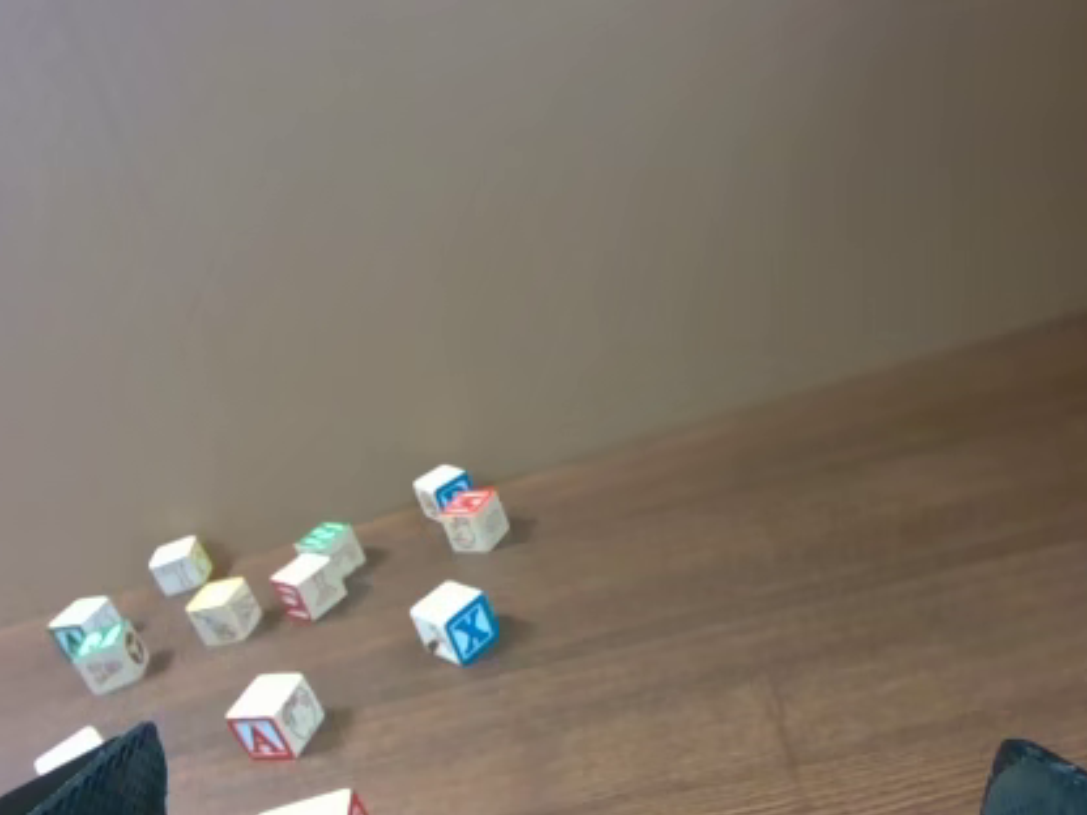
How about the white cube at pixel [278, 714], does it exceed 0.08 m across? no
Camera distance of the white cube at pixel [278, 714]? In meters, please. Close to 0.41 m.
